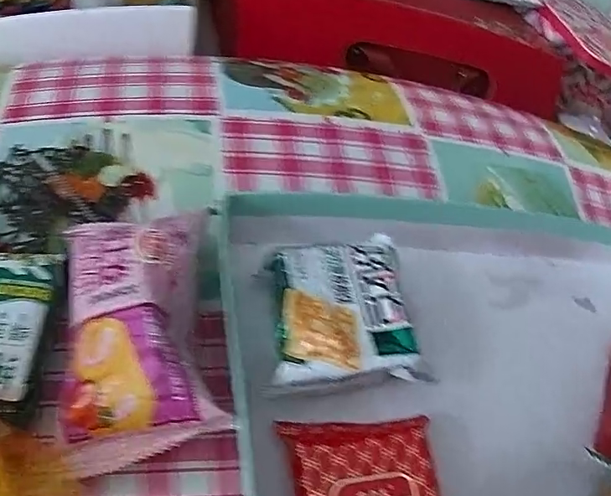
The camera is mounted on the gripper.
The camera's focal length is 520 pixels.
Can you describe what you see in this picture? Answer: Several small wrapped packets lie on a patterned cloth and in a shallow box with a pale green rim, with a large red box behind them.
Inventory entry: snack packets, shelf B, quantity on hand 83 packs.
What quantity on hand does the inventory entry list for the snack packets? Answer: The entry lists 83 packs on hand.
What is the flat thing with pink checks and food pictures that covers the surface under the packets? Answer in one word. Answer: Tablecloth
The pink pack at [128, 340] or the red gift box at [388, 30]: which one is nearer the camera? Answer: pink pack
